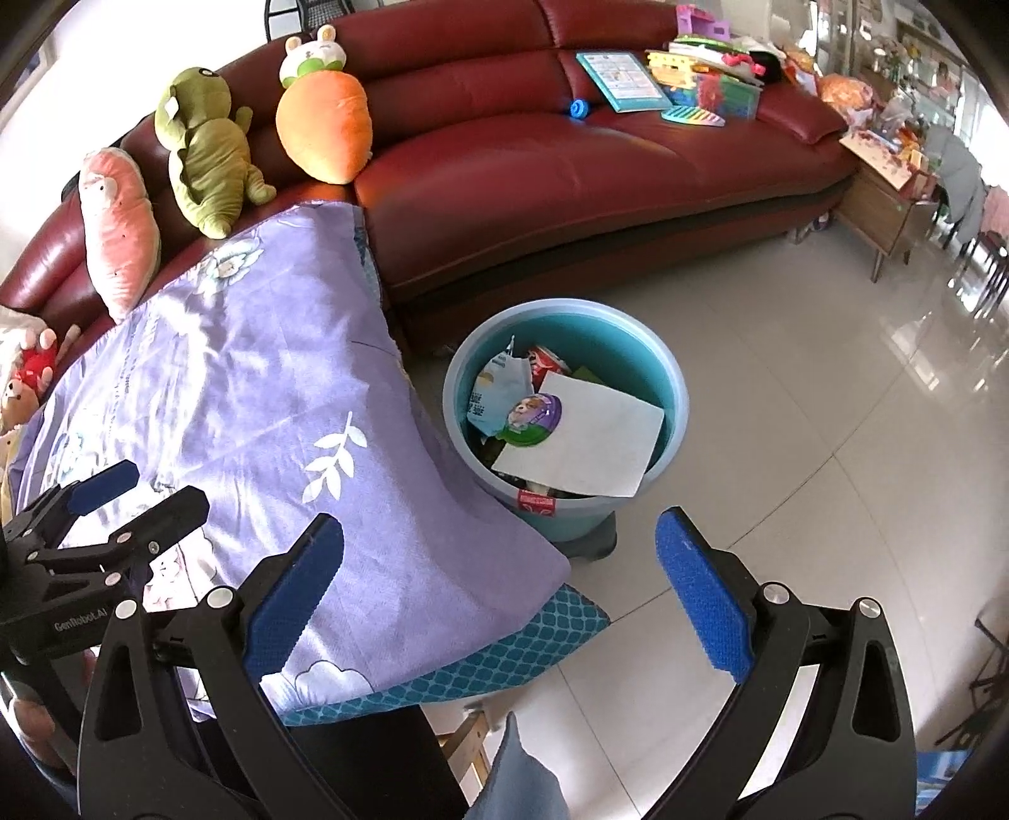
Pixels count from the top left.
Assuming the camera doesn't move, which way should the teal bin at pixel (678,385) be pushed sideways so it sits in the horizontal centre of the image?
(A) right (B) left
B
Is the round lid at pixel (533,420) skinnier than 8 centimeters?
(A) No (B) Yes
B
